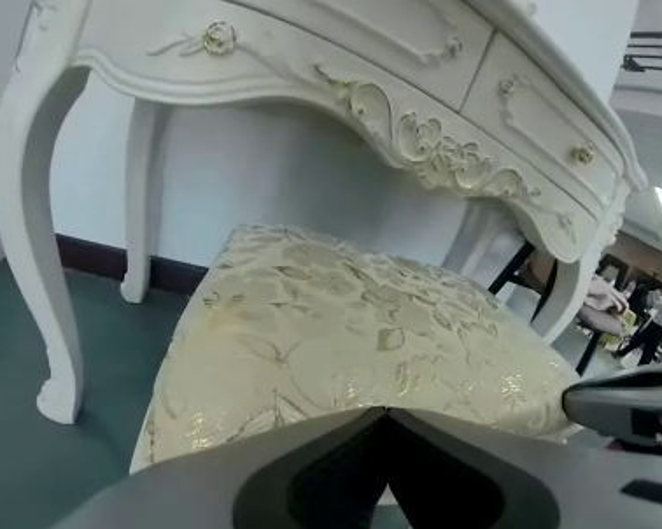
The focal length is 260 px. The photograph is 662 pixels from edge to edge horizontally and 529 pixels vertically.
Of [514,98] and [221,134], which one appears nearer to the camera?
[514,98]

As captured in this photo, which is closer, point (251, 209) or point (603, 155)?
point (603, 155)

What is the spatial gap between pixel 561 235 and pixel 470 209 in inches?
19.20

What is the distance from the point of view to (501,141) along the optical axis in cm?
27.3

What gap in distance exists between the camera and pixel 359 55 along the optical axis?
0.22 meters

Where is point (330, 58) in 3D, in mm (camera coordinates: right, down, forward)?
(-8, -186, 212)

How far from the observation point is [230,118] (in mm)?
593

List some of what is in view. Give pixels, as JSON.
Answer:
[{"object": "ornate white dressing table", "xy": [298, 9]}, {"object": "stool", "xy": [351, 342]}]

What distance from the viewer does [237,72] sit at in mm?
201

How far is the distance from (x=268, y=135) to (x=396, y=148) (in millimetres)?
469

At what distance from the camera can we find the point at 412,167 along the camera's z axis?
0.27 meters

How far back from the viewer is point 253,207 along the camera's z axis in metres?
0.71

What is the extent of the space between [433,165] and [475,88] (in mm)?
108

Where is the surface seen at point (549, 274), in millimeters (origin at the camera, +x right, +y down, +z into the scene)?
(582, 19, 564)

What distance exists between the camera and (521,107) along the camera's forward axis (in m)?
0.25

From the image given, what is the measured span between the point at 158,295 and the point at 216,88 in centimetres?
71.4

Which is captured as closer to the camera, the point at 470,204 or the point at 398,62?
the point at 398,62

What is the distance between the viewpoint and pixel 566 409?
0.13 meters
